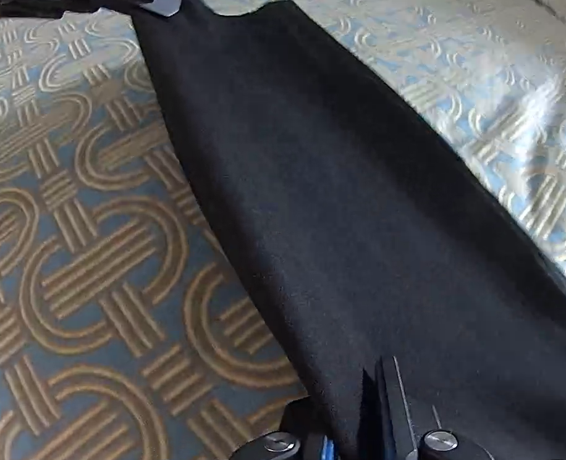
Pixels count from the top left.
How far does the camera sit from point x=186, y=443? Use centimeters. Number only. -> 14.5
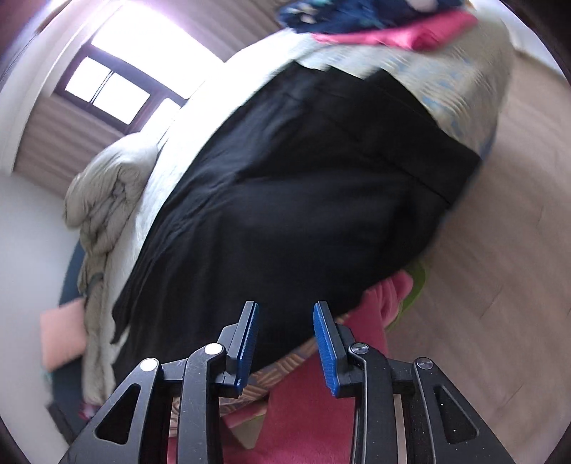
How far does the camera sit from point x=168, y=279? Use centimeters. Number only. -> 25.5
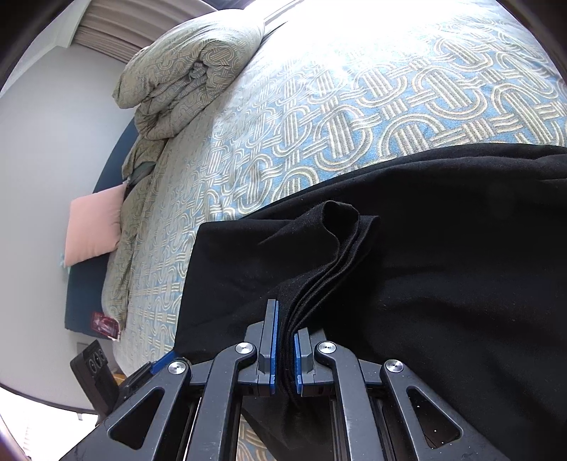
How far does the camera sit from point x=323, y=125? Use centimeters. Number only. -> 23.6
